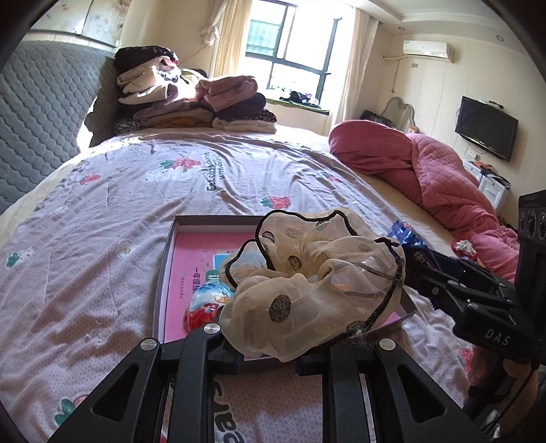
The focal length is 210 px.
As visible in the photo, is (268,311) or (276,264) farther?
(276,264)

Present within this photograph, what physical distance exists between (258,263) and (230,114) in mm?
1169

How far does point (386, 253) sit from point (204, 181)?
45.7cm

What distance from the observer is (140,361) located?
0.053 metres

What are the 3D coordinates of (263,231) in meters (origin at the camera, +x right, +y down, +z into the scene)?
(-0.003, -0.001, 0.110)

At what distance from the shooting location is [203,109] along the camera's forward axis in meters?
1.026

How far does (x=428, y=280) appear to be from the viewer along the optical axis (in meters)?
0.106

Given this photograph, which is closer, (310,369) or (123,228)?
(310,369)

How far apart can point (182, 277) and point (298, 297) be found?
0.703 feet

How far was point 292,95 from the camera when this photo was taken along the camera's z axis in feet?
8.492

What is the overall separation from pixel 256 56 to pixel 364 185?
321.4cm

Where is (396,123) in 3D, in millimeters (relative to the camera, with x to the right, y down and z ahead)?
(2016, -1771, 2584)

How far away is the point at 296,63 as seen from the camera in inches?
102.37

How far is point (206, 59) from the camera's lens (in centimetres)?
179.0

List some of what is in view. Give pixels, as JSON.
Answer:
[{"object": "cream dotted scrunchie", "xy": [313, 286]}]

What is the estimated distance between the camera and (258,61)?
249.5cm

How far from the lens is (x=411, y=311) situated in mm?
220

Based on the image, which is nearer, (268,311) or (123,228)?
(268,311)
